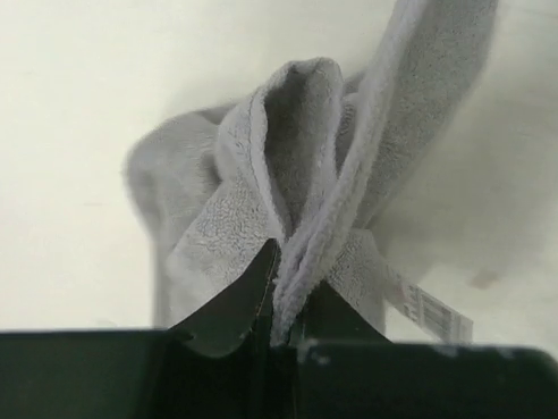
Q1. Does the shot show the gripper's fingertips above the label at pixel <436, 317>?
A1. yes

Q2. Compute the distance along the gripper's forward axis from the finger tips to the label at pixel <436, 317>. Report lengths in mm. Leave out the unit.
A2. 17

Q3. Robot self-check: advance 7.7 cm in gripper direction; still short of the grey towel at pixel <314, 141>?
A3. no

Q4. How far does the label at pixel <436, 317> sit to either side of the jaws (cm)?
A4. right: 7.0

